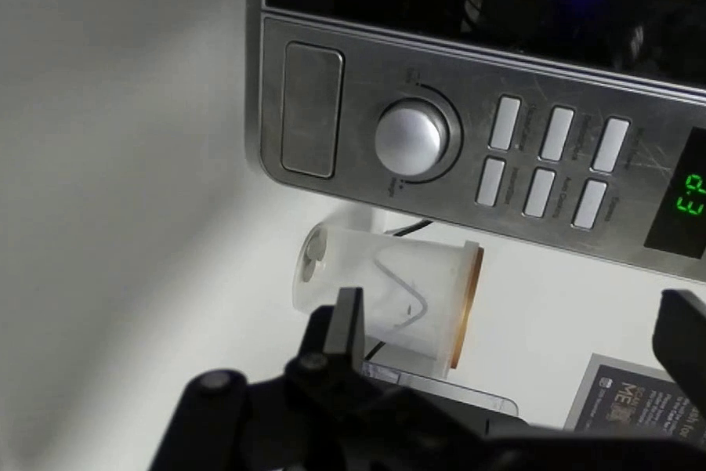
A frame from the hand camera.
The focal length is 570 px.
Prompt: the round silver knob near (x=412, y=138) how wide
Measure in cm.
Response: 3.0 centimetres

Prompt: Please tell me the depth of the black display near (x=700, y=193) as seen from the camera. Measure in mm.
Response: 226 millimetres

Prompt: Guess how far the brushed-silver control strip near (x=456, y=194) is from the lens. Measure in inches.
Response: 9.8 inches

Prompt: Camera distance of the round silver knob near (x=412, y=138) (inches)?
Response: 9.1 inches

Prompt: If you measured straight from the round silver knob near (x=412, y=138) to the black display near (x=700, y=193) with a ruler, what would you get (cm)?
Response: 11.5 centimetres

